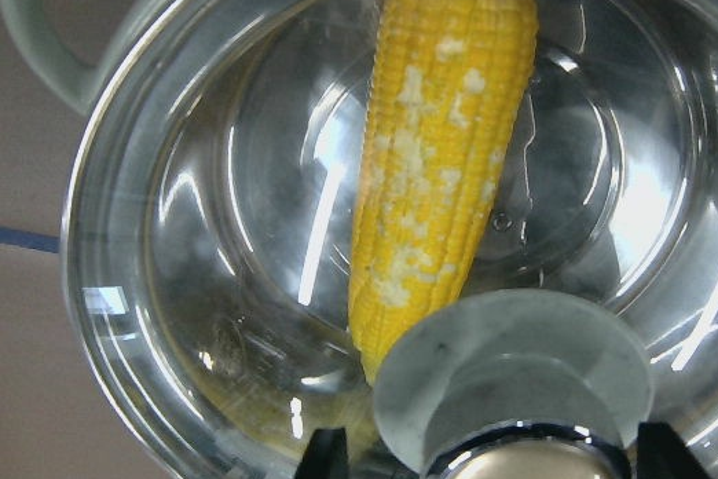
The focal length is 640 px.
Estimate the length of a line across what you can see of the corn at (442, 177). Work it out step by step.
True size ≈ 4.8 cm
Endpoints: (360, 165), (496, 185)
Size in pixels = √((496 - 360)² + (185 - 165)²) = 137 px
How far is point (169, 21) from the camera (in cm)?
14.2
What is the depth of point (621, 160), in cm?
26.9
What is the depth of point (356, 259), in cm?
24.0
